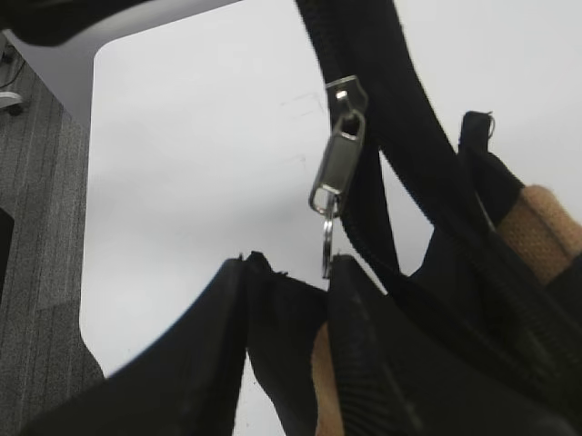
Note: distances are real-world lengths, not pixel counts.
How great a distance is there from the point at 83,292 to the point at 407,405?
352 millimetres

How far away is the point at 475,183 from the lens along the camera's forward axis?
0.482 feet

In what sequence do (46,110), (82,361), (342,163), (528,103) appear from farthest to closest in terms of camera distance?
(46,110) → (82,361) → (528,103) → (342,163)

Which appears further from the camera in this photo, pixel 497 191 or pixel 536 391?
pixel 497 191

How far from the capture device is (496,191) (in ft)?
0.462

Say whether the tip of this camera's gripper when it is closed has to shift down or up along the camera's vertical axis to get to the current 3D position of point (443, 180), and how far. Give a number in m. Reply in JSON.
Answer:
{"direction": "up", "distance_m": 0.031}

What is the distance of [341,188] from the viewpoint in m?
0.101

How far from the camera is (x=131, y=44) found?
1.736 feet

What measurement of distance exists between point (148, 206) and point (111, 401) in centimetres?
34.7

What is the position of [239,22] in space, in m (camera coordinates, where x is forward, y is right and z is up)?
(0.503, -0.060, 0.201)

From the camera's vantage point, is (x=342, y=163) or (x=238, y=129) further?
(x=238, y=129)

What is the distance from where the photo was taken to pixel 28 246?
1.285m

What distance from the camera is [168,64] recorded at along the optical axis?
492mm

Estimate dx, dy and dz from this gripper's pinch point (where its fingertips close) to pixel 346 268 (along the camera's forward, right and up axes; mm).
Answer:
(-12, 14, 9)

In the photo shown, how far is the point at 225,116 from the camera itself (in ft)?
1.406

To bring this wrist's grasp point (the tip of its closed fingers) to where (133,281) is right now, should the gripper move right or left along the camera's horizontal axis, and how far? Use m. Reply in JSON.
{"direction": "left", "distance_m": 0.125}

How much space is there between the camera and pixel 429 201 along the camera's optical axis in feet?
0.365

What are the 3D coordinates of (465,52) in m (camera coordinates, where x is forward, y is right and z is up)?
(0.402, 0.154, 0.134)

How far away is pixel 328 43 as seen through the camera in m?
0.086

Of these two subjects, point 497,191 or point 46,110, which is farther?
point 46,110

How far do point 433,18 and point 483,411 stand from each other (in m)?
0.441

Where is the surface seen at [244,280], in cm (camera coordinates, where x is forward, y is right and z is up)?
(10.6, -1.2, -1.9)

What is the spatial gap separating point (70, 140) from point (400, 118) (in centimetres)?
162.3

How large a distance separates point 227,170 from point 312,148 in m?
0.077

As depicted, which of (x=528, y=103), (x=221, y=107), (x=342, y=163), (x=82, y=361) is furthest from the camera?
(x=82, y=361)

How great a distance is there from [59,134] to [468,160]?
1645 mm

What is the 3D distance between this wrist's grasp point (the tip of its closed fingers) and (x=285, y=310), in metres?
0.018
